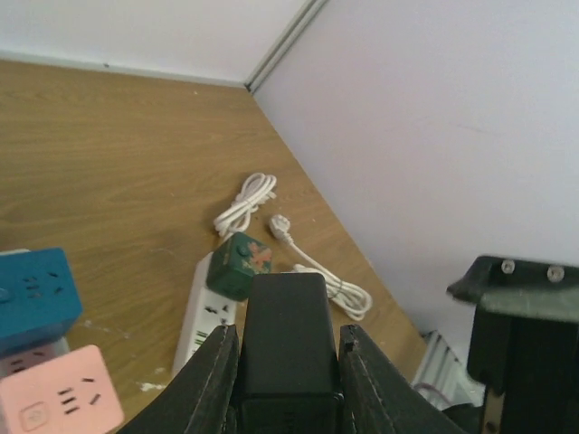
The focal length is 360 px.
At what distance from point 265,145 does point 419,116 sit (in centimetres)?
31.4

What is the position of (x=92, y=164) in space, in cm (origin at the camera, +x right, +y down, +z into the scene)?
(-24.7, -7.2, 44.6)

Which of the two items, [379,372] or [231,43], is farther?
[231,43]

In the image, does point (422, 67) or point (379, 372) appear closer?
point (379, 372)

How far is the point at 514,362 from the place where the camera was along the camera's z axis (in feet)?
0.624

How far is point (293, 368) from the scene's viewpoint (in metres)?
0.083

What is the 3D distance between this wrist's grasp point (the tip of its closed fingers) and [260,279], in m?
0.028

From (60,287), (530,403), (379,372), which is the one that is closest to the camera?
(379,372)

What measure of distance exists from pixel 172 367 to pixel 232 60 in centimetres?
64.1

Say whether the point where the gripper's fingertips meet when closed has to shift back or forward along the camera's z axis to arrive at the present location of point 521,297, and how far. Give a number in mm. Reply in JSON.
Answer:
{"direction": "forward", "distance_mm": 43}

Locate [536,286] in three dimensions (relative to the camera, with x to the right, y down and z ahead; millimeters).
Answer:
(101, 27, 143)

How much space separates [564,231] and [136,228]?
0.692m

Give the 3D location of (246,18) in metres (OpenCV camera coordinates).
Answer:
(-0.080, -0.390, 0.679)

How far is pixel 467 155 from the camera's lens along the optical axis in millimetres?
667

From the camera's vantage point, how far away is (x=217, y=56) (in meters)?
0.727

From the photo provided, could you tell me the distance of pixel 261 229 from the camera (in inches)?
23.34

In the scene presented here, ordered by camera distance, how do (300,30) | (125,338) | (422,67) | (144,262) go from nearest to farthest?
(125,338)
(144,262)
(422,67)
(300,30)

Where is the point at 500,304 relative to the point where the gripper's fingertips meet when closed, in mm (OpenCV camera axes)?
(82, -1, 42)

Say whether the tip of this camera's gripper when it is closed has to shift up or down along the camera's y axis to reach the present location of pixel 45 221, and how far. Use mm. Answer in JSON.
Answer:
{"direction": "up", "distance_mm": 34}

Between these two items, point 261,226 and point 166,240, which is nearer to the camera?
point 166,240

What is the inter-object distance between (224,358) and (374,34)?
2.536 ft

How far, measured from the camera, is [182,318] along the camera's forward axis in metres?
0.411

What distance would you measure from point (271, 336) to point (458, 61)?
0.708m

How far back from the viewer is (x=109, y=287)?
1.239 feet

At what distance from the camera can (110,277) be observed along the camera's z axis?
383mm

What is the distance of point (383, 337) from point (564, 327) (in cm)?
49.7

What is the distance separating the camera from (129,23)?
21.26 inches
